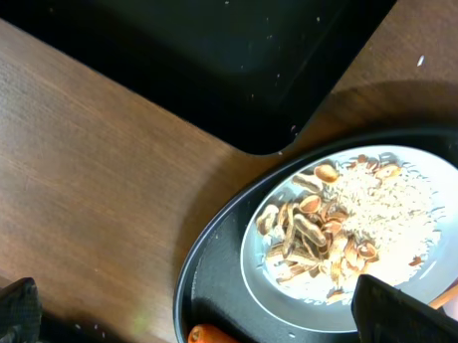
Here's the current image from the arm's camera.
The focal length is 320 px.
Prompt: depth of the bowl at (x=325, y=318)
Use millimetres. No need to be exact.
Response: 317

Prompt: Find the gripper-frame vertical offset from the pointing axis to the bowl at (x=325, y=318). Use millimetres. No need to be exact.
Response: down by 190

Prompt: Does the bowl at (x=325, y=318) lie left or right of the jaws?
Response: right

